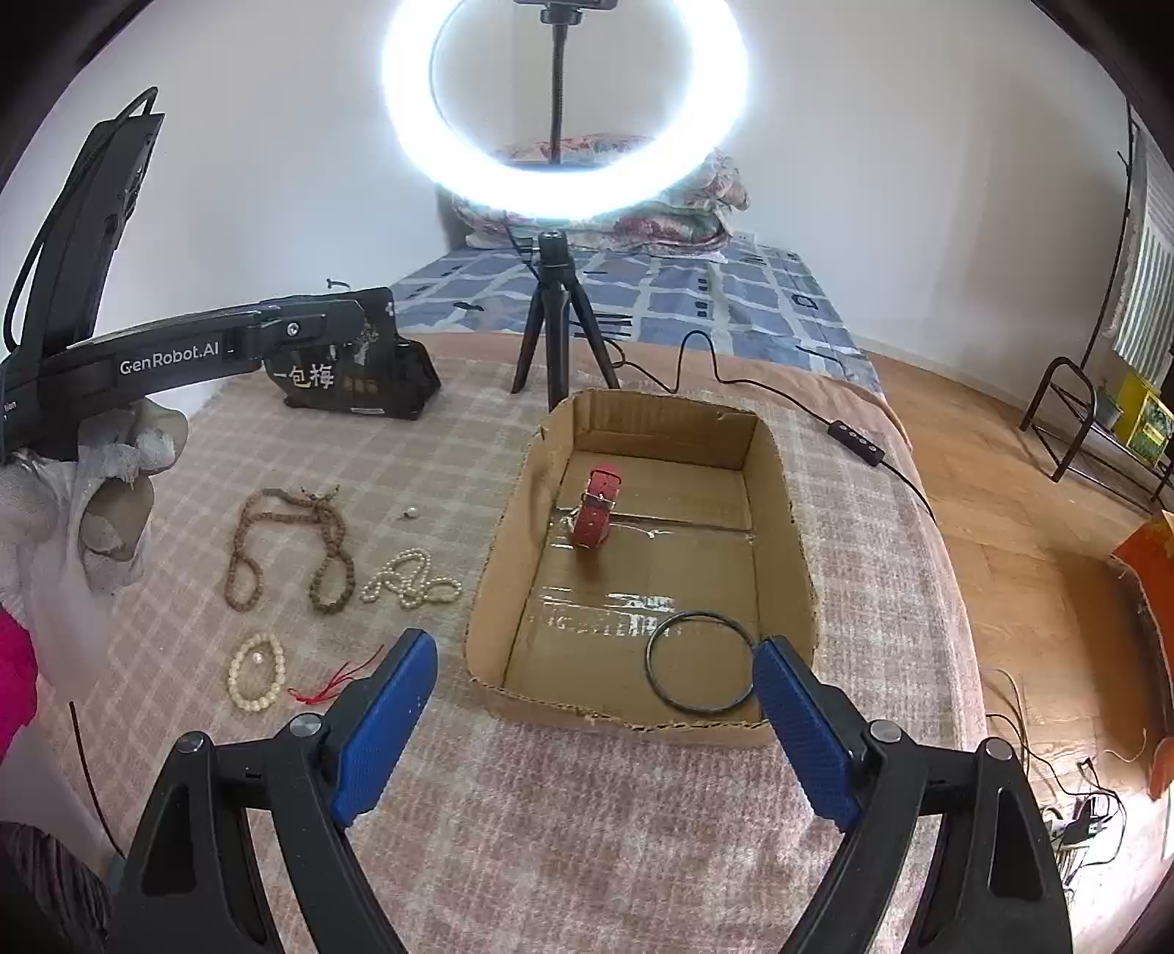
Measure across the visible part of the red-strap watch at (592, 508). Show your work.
Actual span ≈ 5.6 cm
Opposite edges: (583, 547), (602, 468)
Span in the image = √((602 - 583)² + (547 - 468)²) = 81 px
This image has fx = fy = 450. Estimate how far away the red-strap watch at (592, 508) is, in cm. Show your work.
Depth = focal length · actual span / span in the image = 450 · 5.6 / 81 = 31.1 cm
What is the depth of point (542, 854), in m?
0.18
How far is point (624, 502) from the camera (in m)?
0.36
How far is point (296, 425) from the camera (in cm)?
45.1
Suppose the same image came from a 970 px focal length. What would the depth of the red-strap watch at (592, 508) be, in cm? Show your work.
Depth = focal length · actual span / span in the image = 970 · 5.6 / 81 = 67.1 cm
